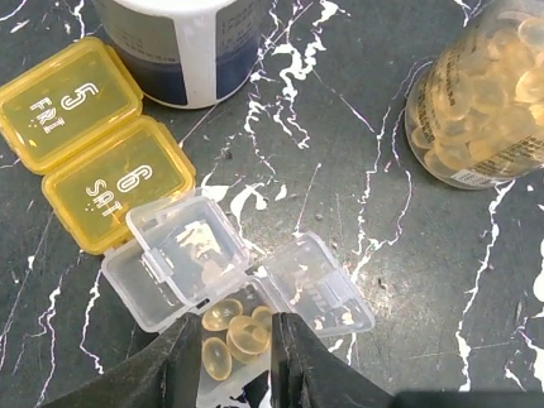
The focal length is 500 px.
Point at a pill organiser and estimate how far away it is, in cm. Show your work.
Pixel: (68, 116)
Edges: (43, 177), (140, 111)
Apparent size = sqrt((140 - 43)^2 + (177 - 111)^2) = 117 px
Actual size ≈ 3.5 cm
Distance from the camera = focal length * actual size / apparent size = 500 * 3.5 / 117 = 15.0 cm
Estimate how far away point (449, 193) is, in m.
0.183
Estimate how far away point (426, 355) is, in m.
0.178
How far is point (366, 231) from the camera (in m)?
0.179
